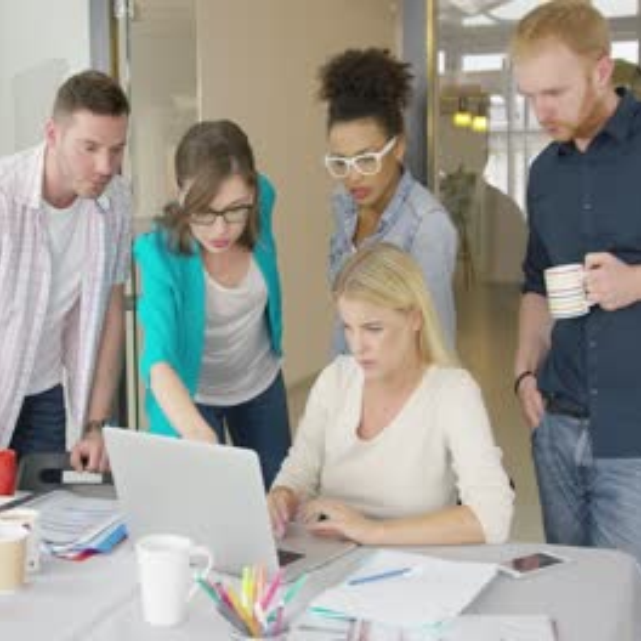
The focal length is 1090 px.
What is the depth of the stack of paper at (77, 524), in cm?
189.4
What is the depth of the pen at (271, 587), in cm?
139.8
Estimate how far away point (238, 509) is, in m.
1.629
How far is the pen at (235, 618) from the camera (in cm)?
137.9
